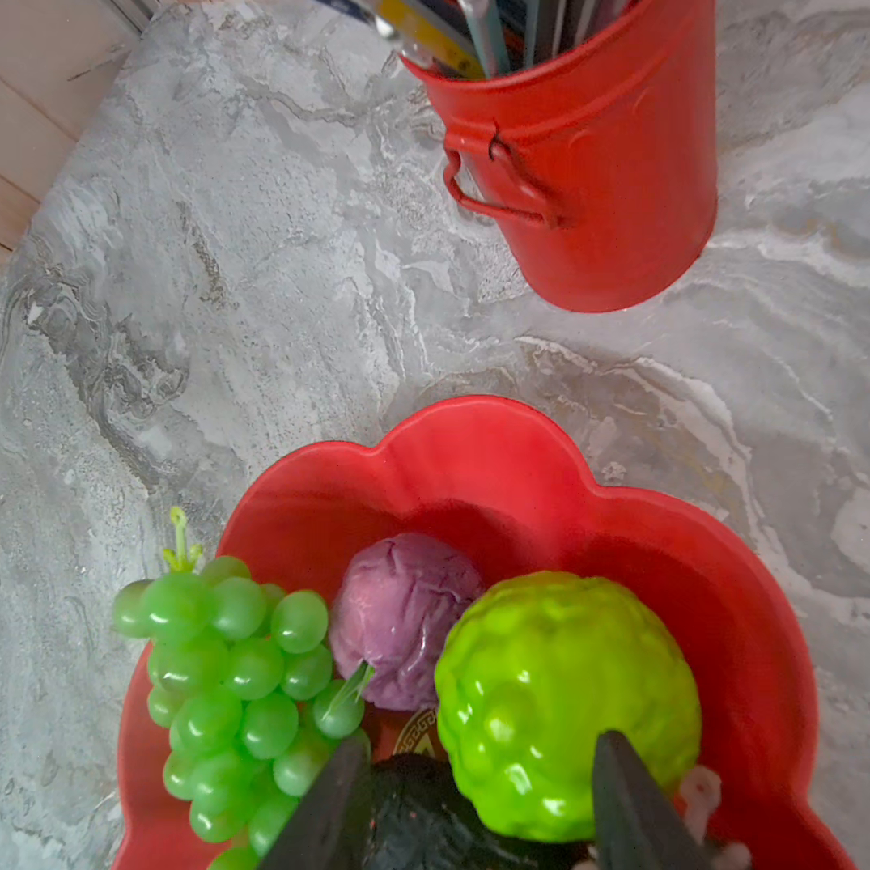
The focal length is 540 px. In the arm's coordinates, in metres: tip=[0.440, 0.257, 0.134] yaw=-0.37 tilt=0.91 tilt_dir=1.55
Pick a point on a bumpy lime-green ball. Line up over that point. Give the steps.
Bumpy lime-green ball: at (563, 664)
Where the gripper would land: (540, 741)
Offset right in the image ≈ 0.006 m
Offset up in the image ≈ 0.016 m
Image right, in the arm's axes = (cos(yaw), sin(yaw)) = (cos(-0.37), sin(-0.37)) = (0.932, -0.362)
Image up, in the arm's axes = (-sin(yaw), cos(yaw)) = (0.362, 0.932)
Move = offset right × image right + offset up × image up = 0.006 × (0.932, -0.362) + 0.016 × (0.362, 0.932) = (0.011, 0.013) m
Target = tip + move = (0.440, 0.257) + (0.011, 0.013) = (0.451, 0.270) m
Length of the move = √(0.011² + 0.013²) = 0.017 m
Lined up already (within 0.02 m)? 0.017 < 0.02, so yes
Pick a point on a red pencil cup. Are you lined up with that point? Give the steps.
Red pencil cup: at (585, 138)
Where the gripper would land: (540, 741)
Offset right in the image ≈ 0.027 m
Offset up in the image ≈ 0.151 m
Image right, in the arm's axes = (cos(yaw), sin(yaw)) = (cos(-0.37), sin(-0.37)) = (0.932, -0.362)
Image up, in the arm's axes = (-sin(yaw), cos(yaw)) = (0.362, 0.932)
Move = offset right × image right + offset up × image up = 0.027 × (0.932, -0.362) + 0.151 × (0.362, 0.932) = (0.080, 0.131) m
Target = tip + move = (0.440, 0.257) + (0.080, 0.131) = (0.520, 0.388) m
Length of the move = √(0.080² + 0.131²) = 0.153 m
Lined up (within 0.02 m)? 0.153 ≥ 0.02, so no
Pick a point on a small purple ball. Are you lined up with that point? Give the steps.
Small purple ball: at (412, 583)
Where the gripper would land: (540, 741)
Offset right in the image ≈ -0.048 m
Offset up in the image ≈ 0.041 m
Image right, in the arm's axes = (cos(yaw), sin(yaw)) = (cos(-0.37), sin(-0.37)) = (0.932, -0.362)
Image up, in the arm's axes = (-sin(yaw), cos(yaw)) = (0.362, 0.932)
Move = offset right × image right + offset up × image up = -0.048 × (0.932, -0.362) + 0.041 × (0.362, 0.932) = (-0.030, 0.056) m
Target = tip + move = (0.440, 0.257) + (-0.030, 0.056) = (0.410, 0.313) m
Length of the move = √((-0.030)² + 0.056²) = 0.064 m
Lined up (within 0.02 m)? 0.064 ≥ 0.02, so no
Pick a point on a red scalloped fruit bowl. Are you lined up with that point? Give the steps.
Red scalloped fruit bowl: at (477, 476)
Where the gripper would land: (540, 741)
Offset right in the image ≈ -0.032 m
Offset up in the image ≈ 0.080 m
Image right, in the arm's axes = (cos(yaw), sin(yaw)) = (cos(-0.37), sin(-0.37)) = (0.932, -0.362)
Image up, in the arm's axes = (-sin(yaw), cos(yaw)) = (0.362, 0.932)
Move = offset right × image right + offset up × image up = -0.032 × (0.932, -0.362) + 0.080 × (0.362, 0.932) = (-0.001, 0.086) m
Target = tip + move = (0.440, 0.257) + (-0.001, 0.086) = (0.439, 0.343) m
Length of the move = √((-0.001)² + 0.086²) = 0.086 m
Lined up (within 0.02 m)? 0.086 ≥ 0.02, so no
